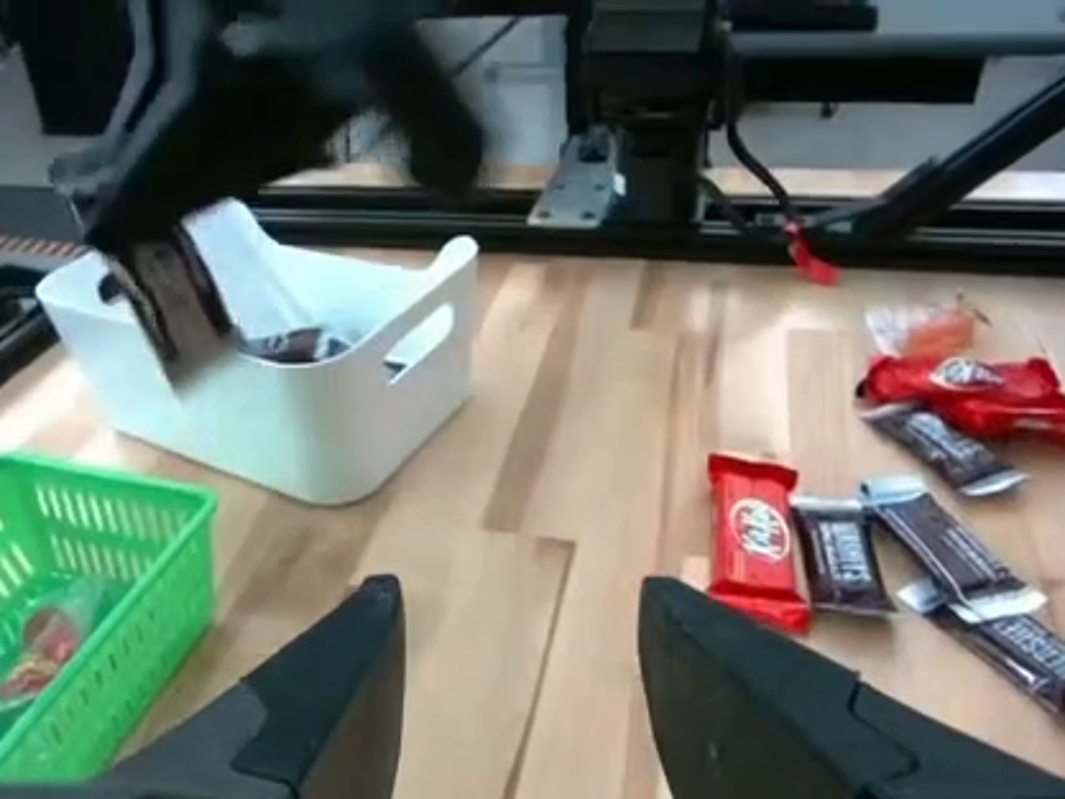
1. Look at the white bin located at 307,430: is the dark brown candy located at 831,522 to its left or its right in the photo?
Right.
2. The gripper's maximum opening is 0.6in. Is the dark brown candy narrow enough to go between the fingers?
Nope.
